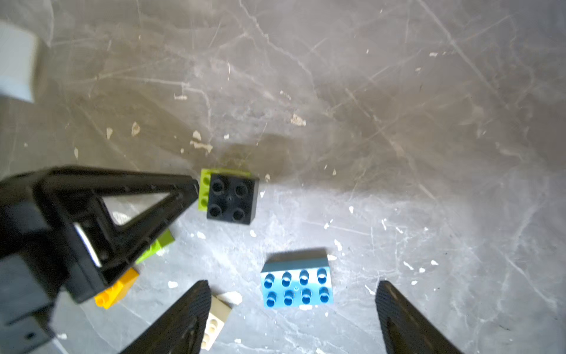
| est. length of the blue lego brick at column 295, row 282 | 6 cm. |
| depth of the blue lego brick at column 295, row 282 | 18 cm. |
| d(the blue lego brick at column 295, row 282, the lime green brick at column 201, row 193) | 11 cm. |
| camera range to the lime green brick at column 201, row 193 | 17 cm. |
